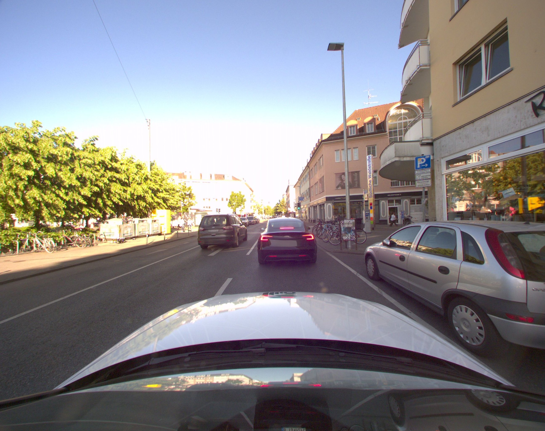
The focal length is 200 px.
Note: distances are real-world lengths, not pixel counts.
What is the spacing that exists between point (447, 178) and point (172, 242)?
51.9 feet

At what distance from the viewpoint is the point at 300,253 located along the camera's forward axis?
5.75m

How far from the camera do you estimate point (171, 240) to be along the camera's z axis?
15.5 metres

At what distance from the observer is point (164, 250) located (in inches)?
419

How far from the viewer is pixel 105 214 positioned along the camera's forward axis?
16.3m

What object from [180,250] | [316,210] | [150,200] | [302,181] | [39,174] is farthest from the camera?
[302,181]

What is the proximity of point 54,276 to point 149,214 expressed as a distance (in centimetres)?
1404

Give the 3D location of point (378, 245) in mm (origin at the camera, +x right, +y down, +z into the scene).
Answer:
(2226, 681, 4452)

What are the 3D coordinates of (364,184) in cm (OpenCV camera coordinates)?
(1109, -369, 2563)

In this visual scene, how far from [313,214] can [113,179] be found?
29.3m

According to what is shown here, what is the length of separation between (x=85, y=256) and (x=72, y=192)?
512 cm

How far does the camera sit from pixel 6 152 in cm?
985

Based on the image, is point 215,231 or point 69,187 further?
point 69,187

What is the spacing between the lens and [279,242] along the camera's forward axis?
5828mm

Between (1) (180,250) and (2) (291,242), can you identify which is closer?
(2) (291,242)

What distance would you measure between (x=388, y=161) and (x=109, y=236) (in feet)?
58.4

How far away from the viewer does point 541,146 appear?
16.7ft

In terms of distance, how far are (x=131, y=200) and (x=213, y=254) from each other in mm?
12579

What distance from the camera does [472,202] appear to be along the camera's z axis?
745 cm

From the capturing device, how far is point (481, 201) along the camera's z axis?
7.14 m

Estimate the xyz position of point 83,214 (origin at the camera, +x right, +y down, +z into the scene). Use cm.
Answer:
(-1240, -1, 1316)

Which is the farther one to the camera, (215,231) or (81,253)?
(81,253)

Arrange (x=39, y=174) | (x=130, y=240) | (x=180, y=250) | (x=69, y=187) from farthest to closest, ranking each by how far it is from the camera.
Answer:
(x=130, y=240) → (x=69, y=187) → (x=39, y=174) → (x=180, y=250)
